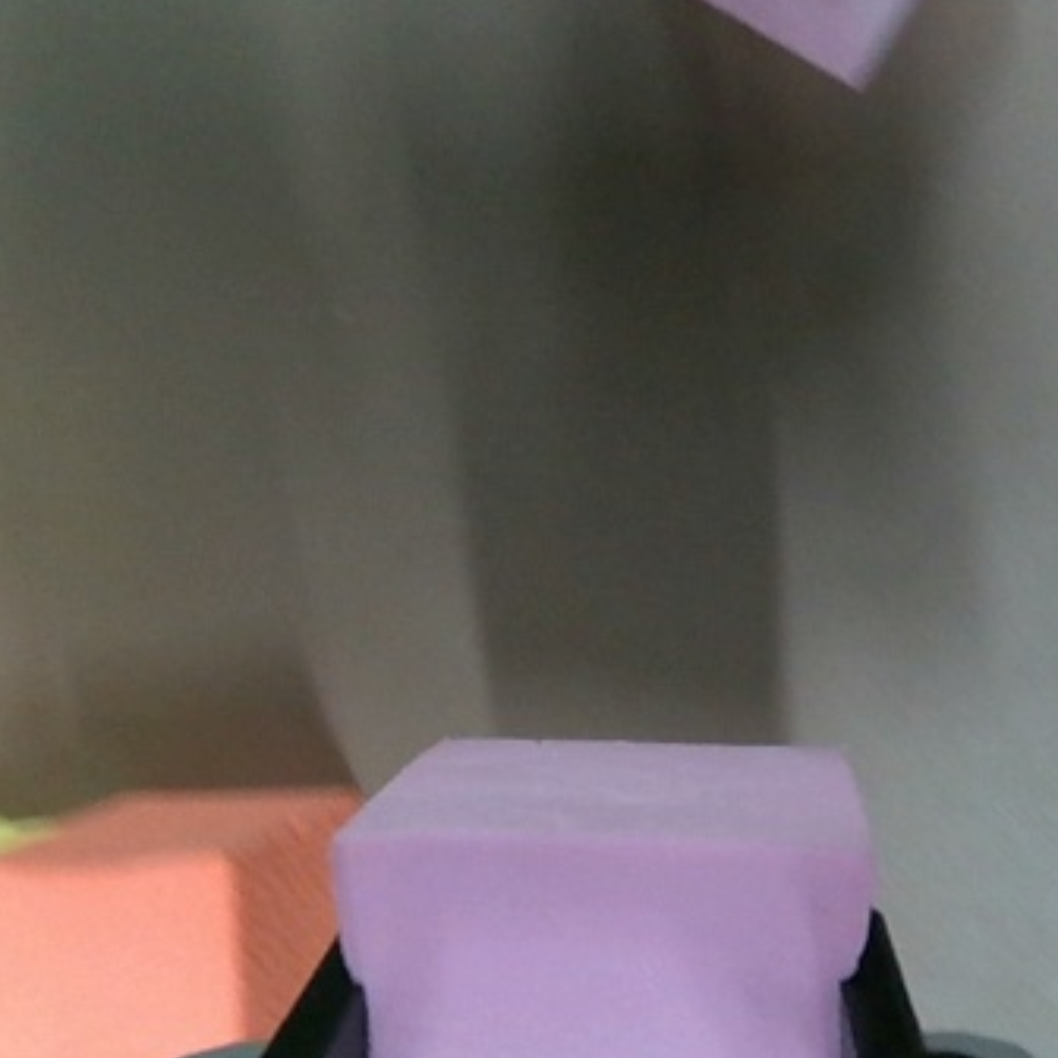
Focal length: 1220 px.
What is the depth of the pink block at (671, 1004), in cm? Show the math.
Actual size ≈ 5.3 cm
Endpoints: (369, 1004), (839, 1004)
Size in pixels = 839 − 369 = 470 px
Distance = focal length × actual size / size in pixels = 1220 × 5.3 / 470 = 13.8 cm
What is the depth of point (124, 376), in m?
0.301
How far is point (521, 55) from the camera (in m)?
0.283
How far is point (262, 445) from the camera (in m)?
0.294
